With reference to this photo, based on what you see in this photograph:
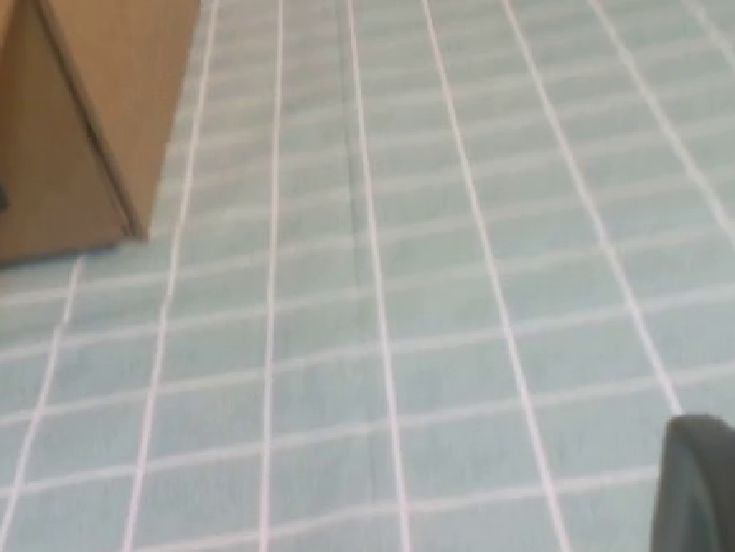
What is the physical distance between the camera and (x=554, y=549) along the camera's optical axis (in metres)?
0.303

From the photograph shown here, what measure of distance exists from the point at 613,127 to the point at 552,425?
0.197 m

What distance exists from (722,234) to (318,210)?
18.0 cm

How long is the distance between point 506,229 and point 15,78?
219 millimetres

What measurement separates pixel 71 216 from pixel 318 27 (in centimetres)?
24.2

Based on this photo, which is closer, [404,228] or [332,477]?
[332,477]

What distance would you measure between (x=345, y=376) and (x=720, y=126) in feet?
0.726

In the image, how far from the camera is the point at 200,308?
432 millimetres

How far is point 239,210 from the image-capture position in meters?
0.489

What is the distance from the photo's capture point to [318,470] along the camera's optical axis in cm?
34.5

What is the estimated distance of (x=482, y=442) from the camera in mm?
342

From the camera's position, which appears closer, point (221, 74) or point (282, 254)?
point (282, 254)

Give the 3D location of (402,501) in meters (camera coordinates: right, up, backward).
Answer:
(0.012, -0.075, -0.328)

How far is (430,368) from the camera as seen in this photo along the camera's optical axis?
0.375 metres

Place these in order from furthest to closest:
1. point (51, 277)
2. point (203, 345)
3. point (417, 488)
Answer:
point (51, 277) → point (203, 345) → point (417, 488)

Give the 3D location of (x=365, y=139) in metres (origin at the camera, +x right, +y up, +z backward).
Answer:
(-0.001, 0.071, -0.519)

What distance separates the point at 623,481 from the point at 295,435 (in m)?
0.116

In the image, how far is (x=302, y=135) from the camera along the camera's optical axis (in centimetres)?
53.5

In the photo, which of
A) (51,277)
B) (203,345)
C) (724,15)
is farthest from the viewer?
(724,15)

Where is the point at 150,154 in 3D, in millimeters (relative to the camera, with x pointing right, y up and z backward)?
(-113, 63, -518)

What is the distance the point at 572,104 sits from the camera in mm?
509

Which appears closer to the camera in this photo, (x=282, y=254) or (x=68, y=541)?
(x=68, y=541)

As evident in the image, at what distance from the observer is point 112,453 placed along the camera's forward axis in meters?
0.371
